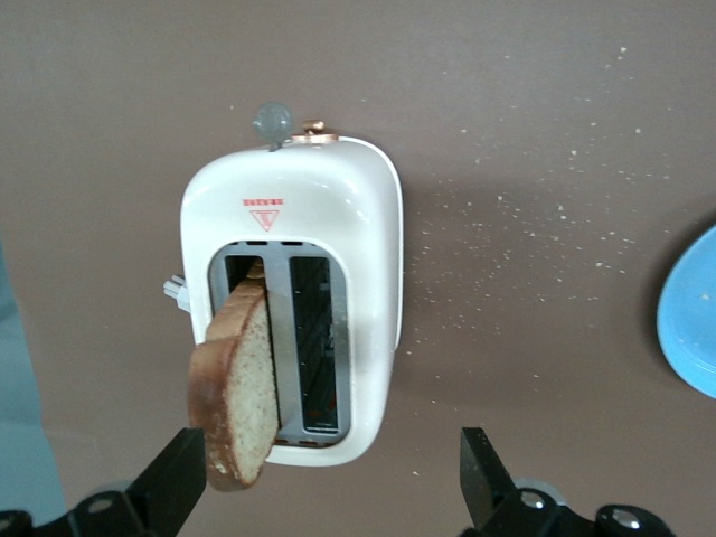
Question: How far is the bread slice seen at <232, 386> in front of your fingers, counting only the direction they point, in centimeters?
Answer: Roughly 5.6cm.

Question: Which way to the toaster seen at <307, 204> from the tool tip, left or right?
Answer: Left.

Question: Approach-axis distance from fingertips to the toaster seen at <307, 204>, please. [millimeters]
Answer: Roughly 90mm.

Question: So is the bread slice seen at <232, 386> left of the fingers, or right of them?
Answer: Left.

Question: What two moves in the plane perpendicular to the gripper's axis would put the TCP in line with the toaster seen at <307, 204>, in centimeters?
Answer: Left by 2.1cm / up by 9.4cm.

